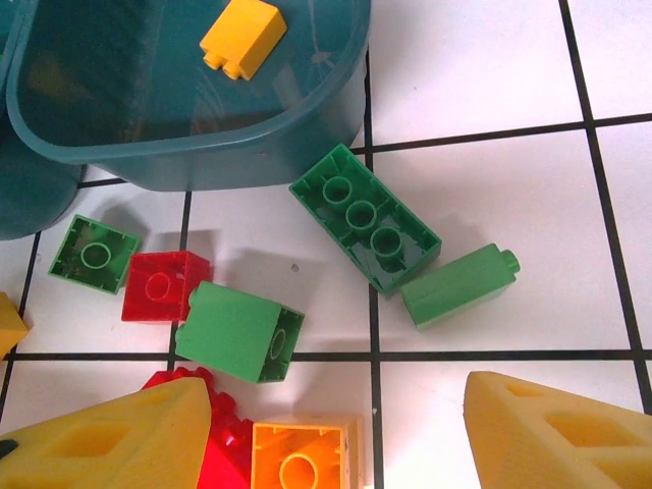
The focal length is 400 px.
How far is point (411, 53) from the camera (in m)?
0.21
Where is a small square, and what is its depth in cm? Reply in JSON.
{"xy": [95, 255], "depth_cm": 20.2}
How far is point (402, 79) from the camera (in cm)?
20.8
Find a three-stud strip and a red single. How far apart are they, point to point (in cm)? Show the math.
Three-stud strip: at (365, 216), depth ≈ 17.7 cm
Red single: at (162, 285), depth ≈ 18.6 cm
Gap in the image plane ≈ 9.8 cm
Depth gap = 18.6 - 17.7 = 0.9 cm
Distance = √(gap in the image plane² + depth gap²) = √(9.8² + 0.9²) = 9.8 cm
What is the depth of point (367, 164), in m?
0.20
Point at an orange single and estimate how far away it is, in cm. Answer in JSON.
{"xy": [302, 458], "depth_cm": 13.5}
